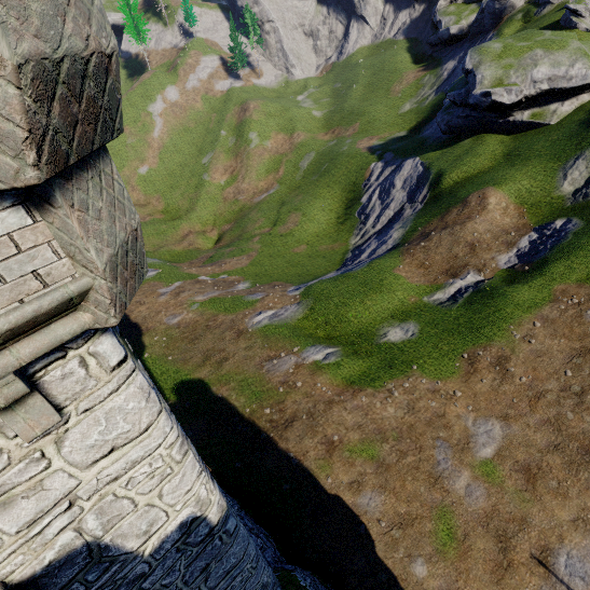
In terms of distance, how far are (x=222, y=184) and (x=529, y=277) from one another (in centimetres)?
4970

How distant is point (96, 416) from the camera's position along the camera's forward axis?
3.89 metres

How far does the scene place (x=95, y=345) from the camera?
3648mm

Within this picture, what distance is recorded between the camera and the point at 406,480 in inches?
581

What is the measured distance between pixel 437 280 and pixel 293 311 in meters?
11.2

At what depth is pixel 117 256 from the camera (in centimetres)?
302

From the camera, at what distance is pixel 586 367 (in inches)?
628

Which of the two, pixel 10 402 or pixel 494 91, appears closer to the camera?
pixel 10 402

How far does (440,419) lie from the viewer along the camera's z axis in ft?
54.5

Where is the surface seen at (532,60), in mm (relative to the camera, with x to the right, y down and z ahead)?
(20786, -20478, 29229)

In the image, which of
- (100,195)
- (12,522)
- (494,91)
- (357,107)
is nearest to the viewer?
(100,195)

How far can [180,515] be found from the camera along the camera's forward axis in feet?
18.0

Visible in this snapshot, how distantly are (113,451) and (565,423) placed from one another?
710 inches

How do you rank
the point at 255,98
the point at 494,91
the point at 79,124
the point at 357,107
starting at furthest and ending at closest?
1. the point at 255,98
2. the point at 357,107
3. the point at 494,91
4. the point at 79,124

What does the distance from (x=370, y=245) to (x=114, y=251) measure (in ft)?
112

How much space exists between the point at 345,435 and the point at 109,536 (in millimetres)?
13592

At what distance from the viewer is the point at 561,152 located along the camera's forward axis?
26.3 metres

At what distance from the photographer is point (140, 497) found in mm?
4767

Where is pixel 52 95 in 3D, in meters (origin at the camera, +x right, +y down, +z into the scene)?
(-1.45, -1.19, 2.10)

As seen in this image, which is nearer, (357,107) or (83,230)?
(83,230)

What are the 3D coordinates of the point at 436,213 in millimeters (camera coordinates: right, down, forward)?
(12884, -7465, 30829)

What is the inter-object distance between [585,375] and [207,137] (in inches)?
2614

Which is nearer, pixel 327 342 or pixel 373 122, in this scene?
pixel 327 342
